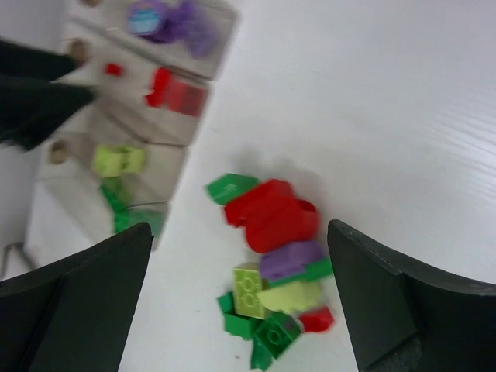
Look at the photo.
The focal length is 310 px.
### Would sliding the red block seen at x=318, y=321 leftward in the image start closing the horizontal gap to the green brick seen at x=228, y=187?
yes

### Someone told to hand over the right one of the green brick seen at x=228, y=187 and the red block seen at x=318, y=321, as seen in this photo, gives the green brick seen at x=228, y=187. Was that wrong?
yes

